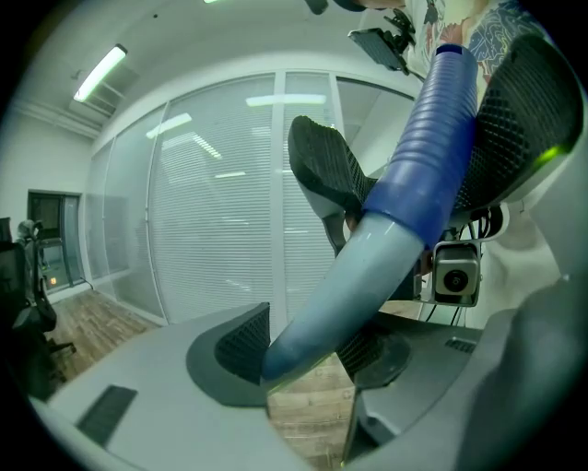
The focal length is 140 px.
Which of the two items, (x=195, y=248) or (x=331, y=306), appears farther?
(x=195, y=248)

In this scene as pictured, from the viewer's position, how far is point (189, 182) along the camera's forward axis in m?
0.963

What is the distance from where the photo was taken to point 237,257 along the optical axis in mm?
1009

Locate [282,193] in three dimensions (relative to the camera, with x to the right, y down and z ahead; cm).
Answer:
(-8.3, -30.3, 96.2)

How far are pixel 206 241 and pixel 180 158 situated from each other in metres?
0.809

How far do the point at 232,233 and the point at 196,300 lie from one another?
0.746 meters

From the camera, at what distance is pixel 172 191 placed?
3.183ft

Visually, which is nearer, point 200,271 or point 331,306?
point 331,306

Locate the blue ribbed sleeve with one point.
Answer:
(432, 157)

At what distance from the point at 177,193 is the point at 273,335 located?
58.70 inches

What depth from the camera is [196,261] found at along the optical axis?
102.0cm

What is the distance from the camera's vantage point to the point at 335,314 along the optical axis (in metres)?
0.062

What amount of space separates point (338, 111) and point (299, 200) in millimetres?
854

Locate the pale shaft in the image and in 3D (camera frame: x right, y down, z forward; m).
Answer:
(358,276), at (0.030, 0.019, 0.059)

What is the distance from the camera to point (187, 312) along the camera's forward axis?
107.1 cm

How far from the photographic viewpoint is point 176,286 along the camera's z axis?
1048mm

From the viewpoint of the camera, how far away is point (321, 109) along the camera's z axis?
2.935 feet

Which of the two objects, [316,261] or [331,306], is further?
[316,261]

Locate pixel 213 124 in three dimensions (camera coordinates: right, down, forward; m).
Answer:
(-0.705, -0.956, 0.917)
